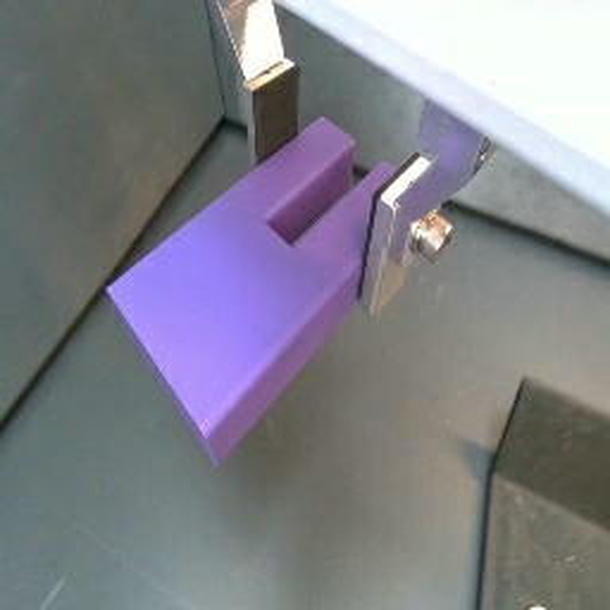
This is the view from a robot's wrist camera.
- Looking at this photo, is the spot at (158, 256) or the spot at (282, 134) farther from where the picture was taken?
= spot at (282, 134)
- From this vantage point, how far off is the spot at (439, 532) (cm)? Just the number.
= 18.5
- Does the spot at (408, 525) lie farther from the camera than the spot at (148, 191)? Write 1 for yes and 0 for no.
= 0
- i need the depth for the spot at (344, 63)
Give it in cm. Just the number.
= 29.6
- I need the actual distance from the spot at (408, 525) to the spot at (148, 191), not the on-screen one. Give it in cm. Just the number.
= 23.6
- Give the depth of the spot at (537, 327) relative to the camera. Give it in cm. Just the number.
= 24.2
- dist the spot at (439, 532) to the spot at (282, 134) (cm)? Just the number.
= 16.3
